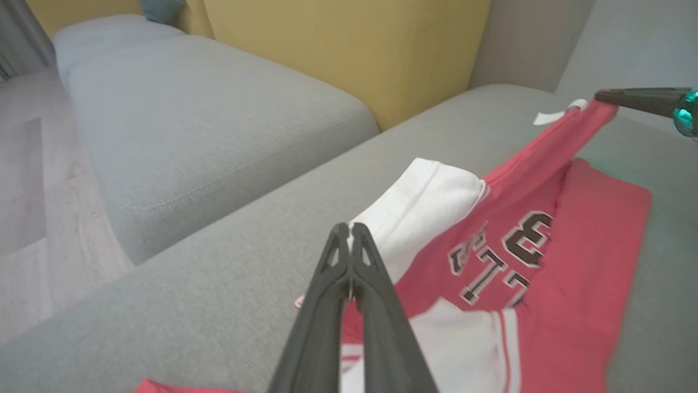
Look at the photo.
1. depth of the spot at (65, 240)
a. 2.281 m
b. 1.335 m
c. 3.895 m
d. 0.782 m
d
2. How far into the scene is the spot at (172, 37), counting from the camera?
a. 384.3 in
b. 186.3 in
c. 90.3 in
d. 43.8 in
d
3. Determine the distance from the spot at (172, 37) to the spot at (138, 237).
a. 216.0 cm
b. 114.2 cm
b
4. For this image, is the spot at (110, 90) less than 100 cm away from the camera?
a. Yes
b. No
a
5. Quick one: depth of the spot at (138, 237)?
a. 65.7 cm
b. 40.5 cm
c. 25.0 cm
b
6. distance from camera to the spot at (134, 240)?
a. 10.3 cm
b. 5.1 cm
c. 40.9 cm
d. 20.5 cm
c
